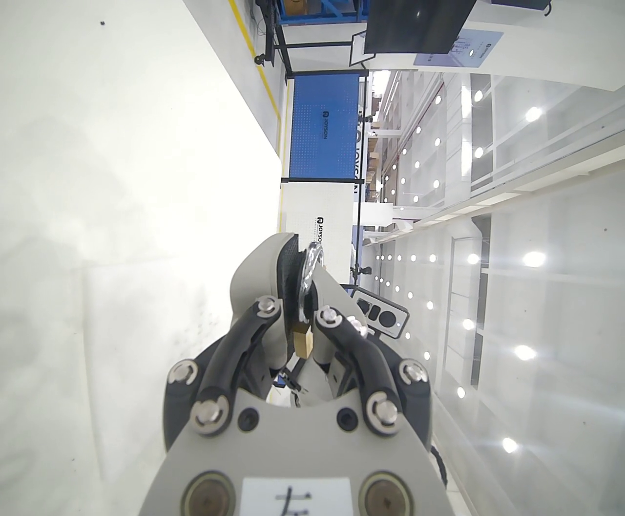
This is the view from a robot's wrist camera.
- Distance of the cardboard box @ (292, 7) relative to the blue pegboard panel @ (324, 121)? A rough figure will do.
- around 124 cm
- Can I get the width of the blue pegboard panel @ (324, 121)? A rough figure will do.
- around 88 cm
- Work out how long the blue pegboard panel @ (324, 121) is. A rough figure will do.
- around 141 cm
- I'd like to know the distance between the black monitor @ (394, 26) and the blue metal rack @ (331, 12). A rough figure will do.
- around 78 cm
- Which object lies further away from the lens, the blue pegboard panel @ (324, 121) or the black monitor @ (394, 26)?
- the blue pegboard panel
